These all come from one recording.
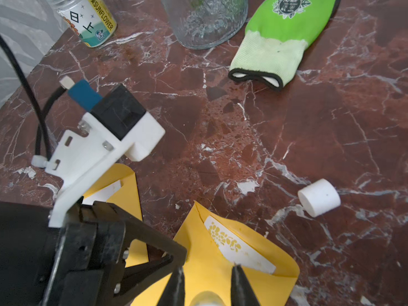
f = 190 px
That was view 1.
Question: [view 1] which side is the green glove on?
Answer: right

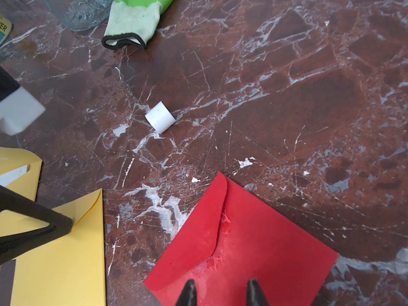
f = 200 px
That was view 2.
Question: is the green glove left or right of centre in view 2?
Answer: left

